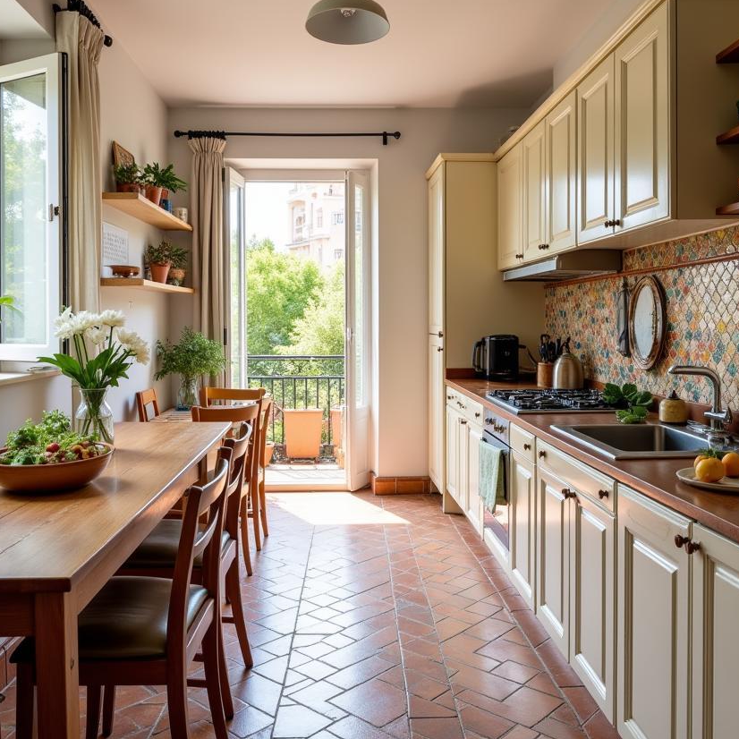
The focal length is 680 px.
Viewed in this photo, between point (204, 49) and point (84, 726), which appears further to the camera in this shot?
point (204, 49)

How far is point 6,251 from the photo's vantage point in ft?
9.52

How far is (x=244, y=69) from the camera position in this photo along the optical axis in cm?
421

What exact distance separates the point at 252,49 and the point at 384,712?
3.46 metres

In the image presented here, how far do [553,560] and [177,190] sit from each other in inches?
132

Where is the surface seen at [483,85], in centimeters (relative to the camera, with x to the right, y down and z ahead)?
(77, -192, 456)

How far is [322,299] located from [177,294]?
740cm

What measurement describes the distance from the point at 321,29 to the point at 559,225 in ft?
4.60

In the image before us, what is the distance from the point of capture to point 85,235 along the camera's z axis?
10.2 ft

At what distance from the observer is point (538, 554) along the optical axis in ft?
8.92

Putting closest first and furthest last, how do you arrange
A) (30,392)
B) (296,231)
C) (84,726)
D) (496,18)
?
1. (84,726)
2. (30,392)
3. (496,18)
4. (296,231)

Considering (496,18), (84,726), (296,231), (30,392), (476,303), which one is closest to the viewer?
(84,726)

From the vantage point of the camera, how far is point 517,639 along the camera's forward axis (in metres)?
2.83

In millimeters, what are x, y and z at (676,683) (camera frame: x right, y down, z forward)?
(719, 733, 1602)

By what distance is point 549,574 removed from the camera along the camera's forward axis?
257cm

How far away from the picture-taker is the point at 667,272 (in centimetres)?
289

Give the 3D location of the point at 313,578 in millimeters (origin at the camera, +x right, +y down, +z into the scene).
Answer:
(-284, 1064, 3509)

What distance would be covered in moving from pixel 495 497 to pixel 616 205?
4.63ft

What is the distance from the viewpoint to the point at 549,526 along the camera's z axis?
2.57 metres

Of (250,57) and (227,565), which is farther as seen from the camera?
(250,57)

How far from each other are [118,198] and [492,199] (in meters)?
2.35

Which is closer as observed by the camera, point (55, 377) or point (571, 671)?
point (571, 671)

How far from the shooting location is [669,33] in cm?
215
